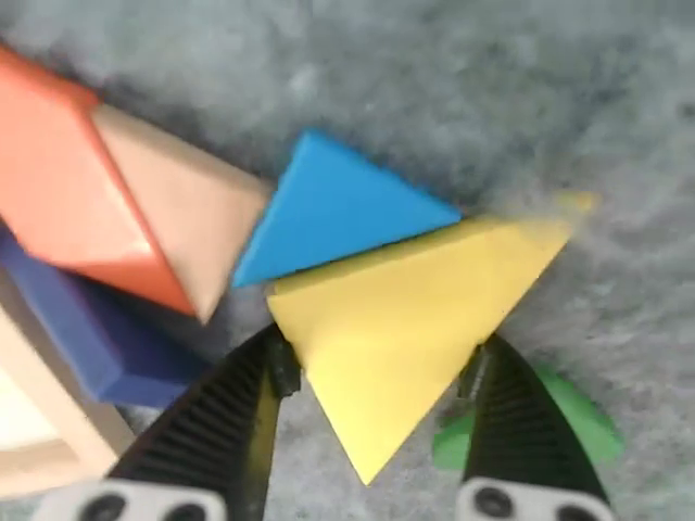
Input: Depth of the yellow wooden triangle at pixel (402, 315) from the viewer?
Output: 0.106 m
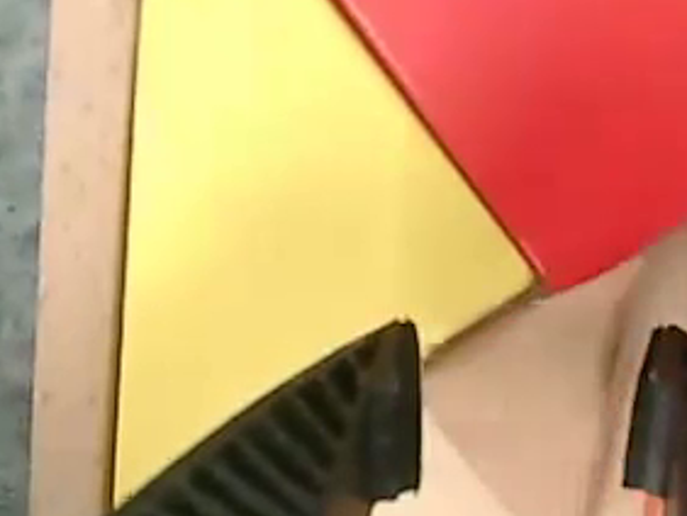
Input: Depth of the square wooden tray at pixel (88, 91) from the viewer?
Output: 0.141 m
